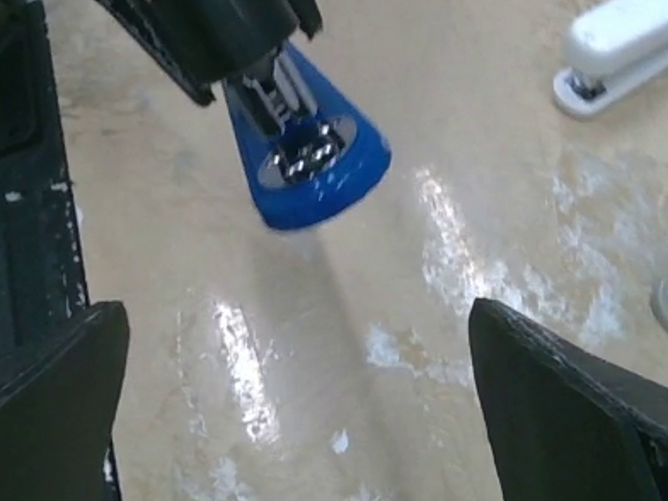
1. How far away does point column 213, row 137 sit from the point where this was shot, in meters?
0.393m
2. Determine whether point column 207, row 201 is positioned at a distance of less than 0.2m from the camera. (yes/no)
no
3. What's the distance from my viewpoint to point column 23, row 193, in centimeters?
39.6cm
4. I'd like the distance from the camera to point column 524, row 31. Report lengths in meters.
0.384m
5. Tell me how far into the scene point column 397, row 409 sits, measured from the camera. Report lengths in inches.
12.2in
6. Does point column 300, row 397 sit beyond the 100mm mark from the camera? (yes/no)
yes
